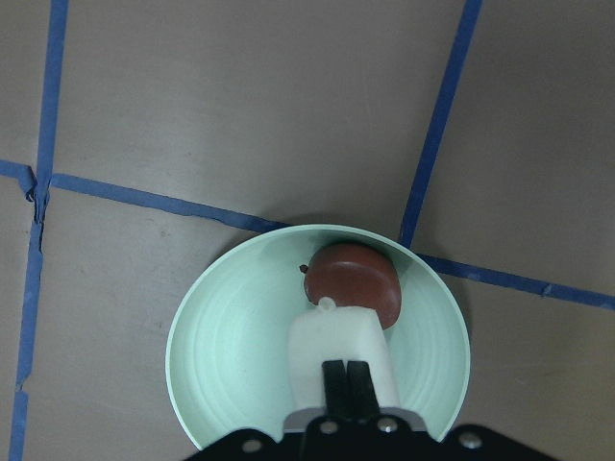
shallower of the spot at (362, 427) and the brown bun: spot at (362, 427)
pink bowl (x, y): Pink bowl not visible.
